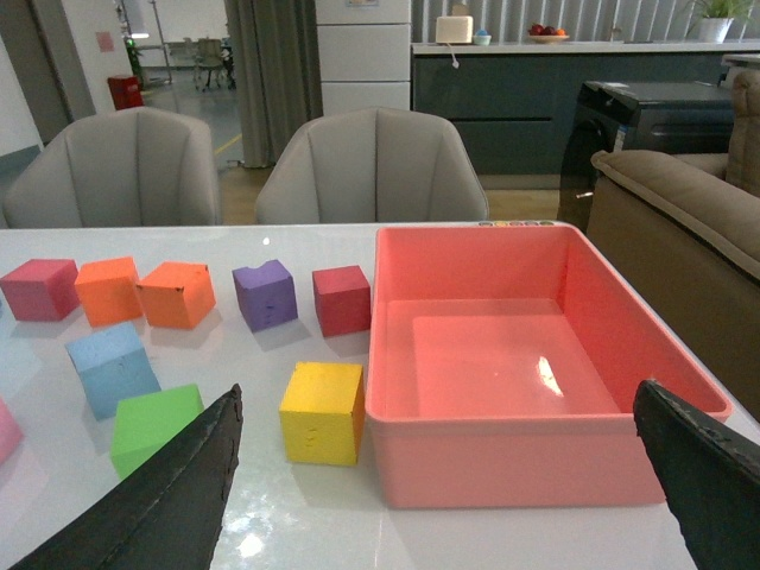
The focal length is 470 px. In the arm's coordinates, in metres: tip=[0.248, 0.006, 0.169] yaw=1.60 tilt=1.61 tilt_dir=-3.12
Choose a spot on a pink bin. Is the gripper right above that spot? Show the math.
Pink bin: pixel (512, 467)
Where the gripper would land: below the image
Error right in the image ≈ 0.080 m
Error up in the image ≈ 0.160 m
Image right, in the arm's axes = (cos(yaw), sin(yaw)) = (cos(1.60), sin(1.60)) = (-0.029, 1.000)
Image up, in the arm's axes = (-sin(yaw), cos(yaw)) = (-1.000, -0.029)
Move = error right × image right + error up × image up = 0.080 × (-0.029, 1.000) + 0.160 × (-1.000, -0.029) = (-0.162, 0.075) m
Goal = tip + move = (0.248, 0.006) + (-0.162, 0.075) = (0.086, 0.081) m
Length of the move = √((-0.162)² + 0.075²) = 0.179 m
Lined up (within 0.02 m)? 0.179 ≥ 0.02, so no
